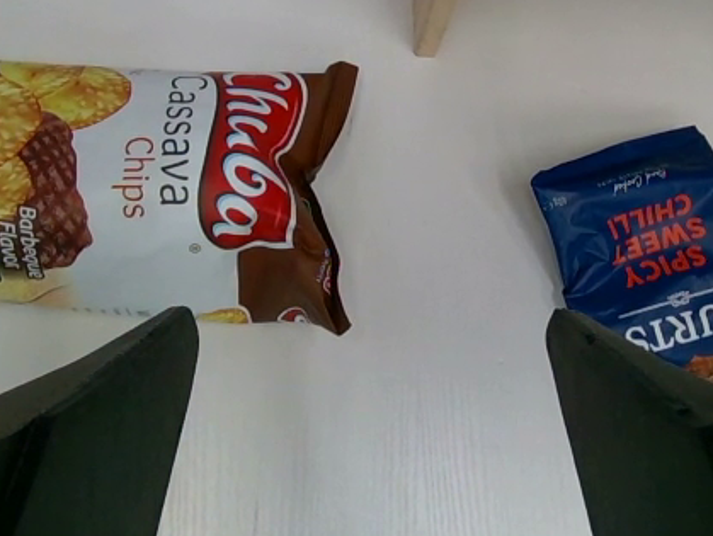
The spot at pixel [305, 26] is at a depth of 44.4 cm.
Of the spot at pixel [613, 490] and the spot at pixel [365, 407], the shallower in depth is the spot at pixel [613, 490].
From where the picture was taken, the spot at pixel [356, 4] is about 45.2 cm away.
